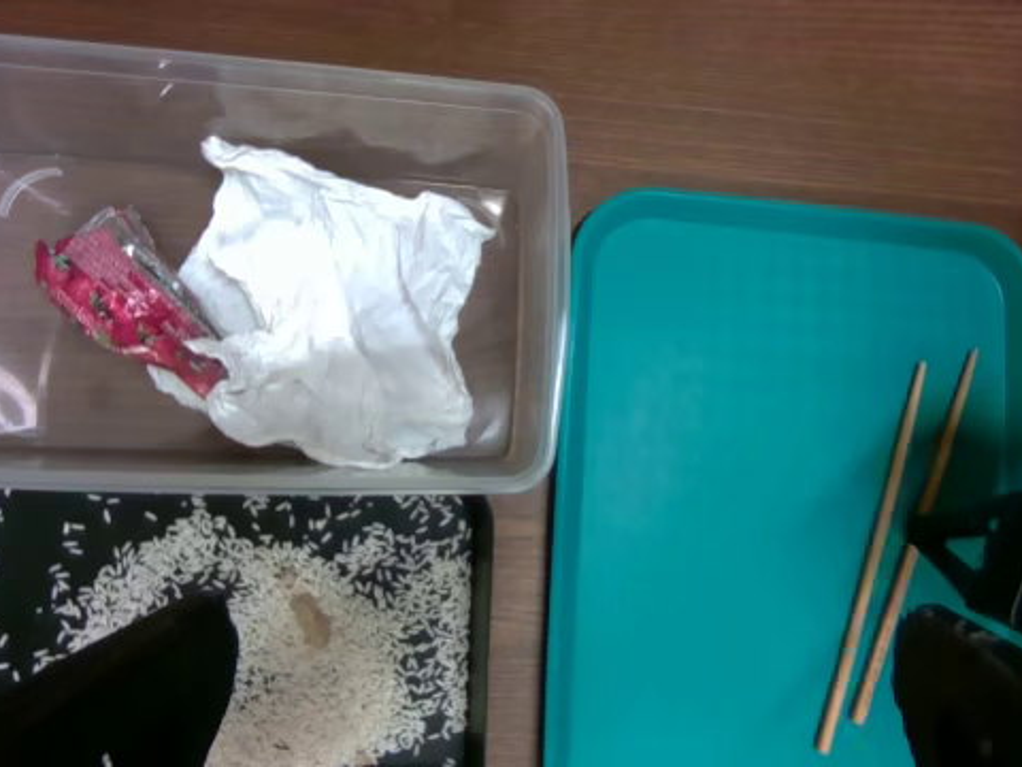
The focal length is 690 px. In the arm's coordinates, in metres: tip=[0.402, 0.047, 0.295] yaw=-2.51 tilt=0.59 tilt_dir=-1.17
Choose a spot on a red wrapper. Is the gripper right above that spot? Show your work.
Red wrapper: at (109, 284)
Where the gripper would land: (486, 508)
Offset right in the image ≈ -0.191 m
Offset up in the image ≈ 0.113 m
Image right, in the arm's axes = (cos(yaw), sin(yaw)) = (cos(-2.51), sin(-2.51)) = (-0.807, -0.590)
Image up, in the arm's axes = (-sin(yaw), cos(yaw)) = (0.590, -0.807)
Move = offset right × image right + offset up × image up = -0.191 × (-0.807, -0.590) + 0.113 × (0.590, -0.807) = (0.221, 0.021) m
New position = tip + move = (0.402, 0.047) + (0.221, 0.021) = (0.623, 0.068) m
Distance to move = √(0.221² + 0.021²) = 0.222 m
Lined up (within 0.02 m)? 0.222 ≥ 0.02, so no
